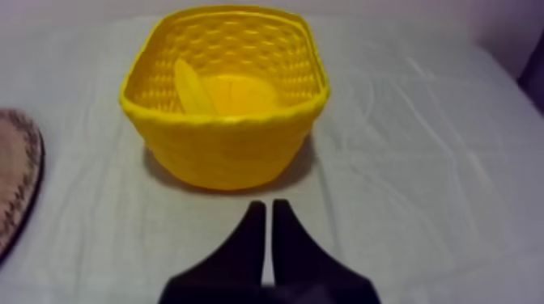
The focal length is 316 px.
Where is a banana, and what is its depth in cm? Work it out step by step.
Position in the image: (193, 88)
Edge pixels: (177, 96), (202, 84)
Size in the image = sqrt((202 - 177)**2 + (96 - 84)**2) = 28 px
True size ~ 3.1 cm
Distance from the camera = focal length * true size / size in the image = 316 * 3.1 / 28 = 35.0 cm
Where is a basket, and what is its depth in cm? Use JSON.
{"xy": [235, 149], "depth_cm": 24.1}
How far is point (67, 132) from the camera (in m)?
0.33
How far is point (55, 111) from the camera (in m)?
0.35
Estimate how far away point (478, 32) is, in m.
0.64
